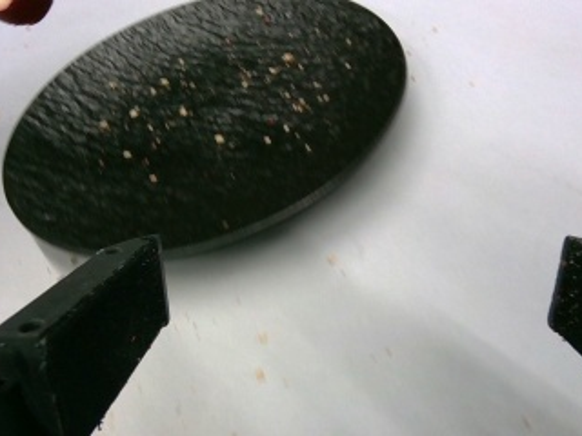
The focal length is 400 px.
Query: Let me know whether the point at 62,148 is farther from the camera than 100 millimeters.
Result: Yep
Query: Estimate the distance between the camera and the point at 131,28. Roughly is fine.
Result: 270 millimeters
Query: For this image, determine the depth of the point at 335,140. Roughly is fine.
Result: 174 millimeters
